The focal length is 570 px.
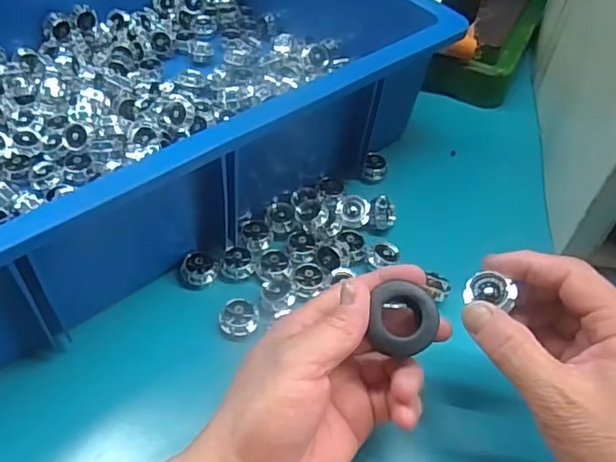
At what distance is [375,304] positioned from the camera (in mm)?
284

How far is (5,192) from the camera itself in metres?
0.388

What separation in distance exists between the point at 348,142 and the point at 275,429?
254 millimetres

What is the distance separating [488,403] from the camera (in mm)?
352

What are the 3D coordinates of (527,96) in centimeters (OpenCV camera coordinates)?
(21.8, -13.4, 57.4)

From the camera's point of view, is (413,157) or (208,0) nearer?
(413,157)

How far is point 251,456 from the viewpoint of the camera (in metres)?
0.242

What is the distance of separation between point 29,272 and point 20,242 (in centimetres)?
2.3

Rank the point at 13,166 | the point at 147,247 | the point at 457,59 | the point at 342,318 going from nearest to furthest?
the point at 342,318 < the point at 147,247 < the point at 13,166 < the point at 457,59

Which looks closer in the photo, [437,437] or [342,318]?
[342,318]

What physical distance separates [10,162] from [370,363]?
12.00 inches

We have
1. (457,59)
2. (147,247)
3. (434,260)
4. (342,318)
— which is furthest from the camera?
(457,59)

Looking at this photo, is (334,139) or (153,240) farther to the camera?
(334,139)

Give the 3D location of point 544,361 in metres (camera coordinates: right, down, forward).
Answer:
(0.108, 0.059, 0.263)

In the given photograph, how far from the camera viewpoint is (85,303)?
335 mm

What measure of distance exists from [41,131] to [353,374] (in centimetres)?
31.6

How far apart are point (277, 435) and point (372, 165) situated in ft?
0.901

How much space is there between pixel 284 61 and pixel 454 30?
0.158 m

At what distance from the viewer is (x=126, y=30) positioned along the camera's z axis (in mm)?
537

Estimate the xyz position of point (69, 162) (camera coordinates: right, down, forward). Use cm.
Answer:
(-18.1, -5.2, 42.4)

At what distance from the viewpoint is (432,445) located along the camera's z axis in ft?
1.195

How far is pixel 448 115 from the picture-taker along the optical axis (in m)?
0.540

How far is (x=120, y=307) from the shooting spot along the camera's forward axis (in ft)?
1.180
